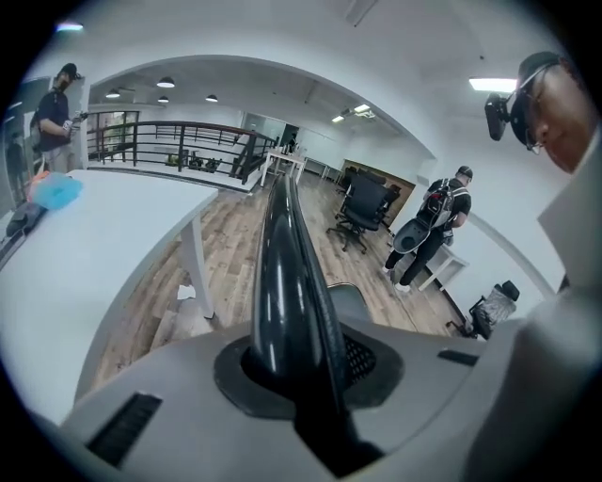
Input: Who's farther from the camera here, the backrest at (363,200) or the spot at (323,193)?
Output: The spot at (323,193)
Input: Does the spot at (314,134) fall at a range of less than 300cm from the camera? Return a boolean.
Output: False
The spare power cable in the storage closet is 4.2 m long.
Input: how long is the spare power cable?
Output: 4.2 m
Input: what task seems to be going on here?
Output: It's not clear, but people wearing gear seem to be working or recording around tables in an office.
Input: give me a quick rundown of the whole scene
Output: Fisheye view of a bright office with white walls, a wood-look floor and a dark railing at the back. There's a white table on the left with a bright blue item on it, plus office chairs on the right. Three people are in view, one of them very close to the camera at the right edge.
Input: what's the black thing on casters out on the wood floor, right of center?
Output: An office chair
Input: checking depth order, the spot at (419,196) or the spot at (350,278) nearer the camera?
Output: The spot at (350,278)
